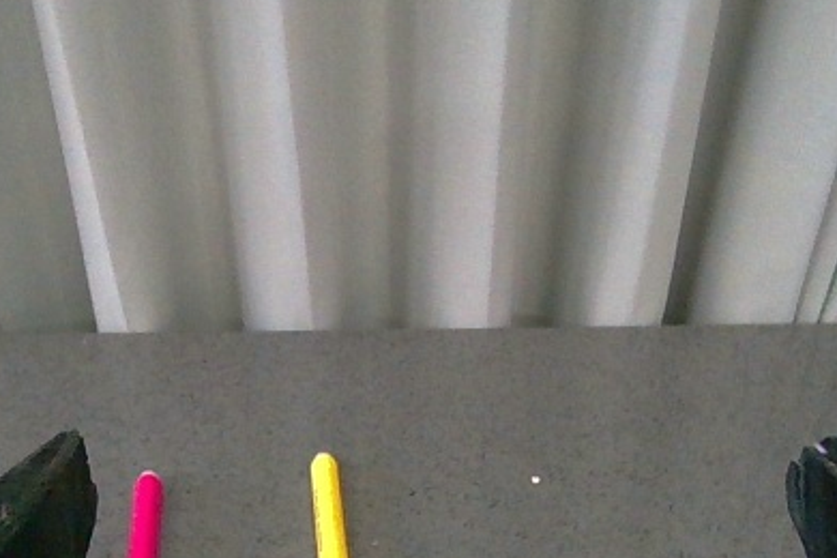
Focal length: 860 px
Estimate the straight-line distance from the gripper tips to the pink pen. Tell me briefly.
It measures 15.5 inches.
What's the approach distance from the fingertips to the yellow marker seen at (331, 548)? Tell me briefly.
9.6 inches along the approach axis.
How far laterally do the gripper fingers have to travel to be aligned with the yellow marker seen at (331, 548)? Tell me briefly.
0.9 inches left, approximately.
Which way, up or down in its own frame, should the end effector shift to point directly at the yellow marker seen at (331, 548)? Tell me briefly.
Shift down.
